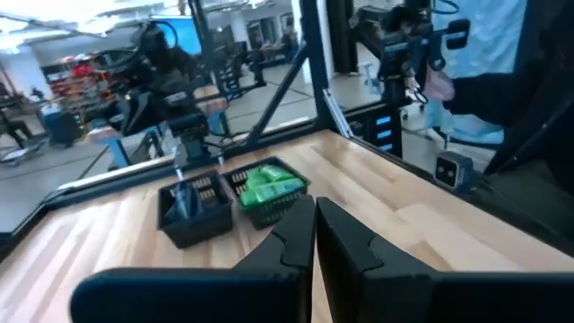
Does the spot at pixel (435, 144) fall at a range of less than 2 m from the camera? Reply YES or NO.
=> NO
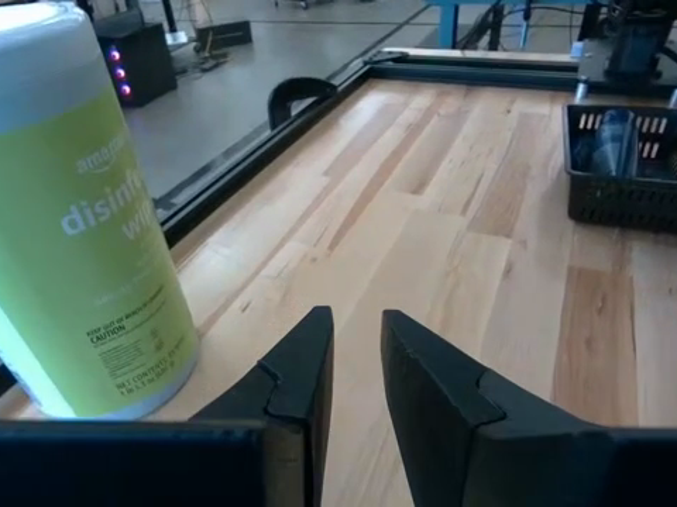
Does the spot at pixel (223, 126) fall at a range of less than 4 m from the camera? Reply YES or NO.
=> YES
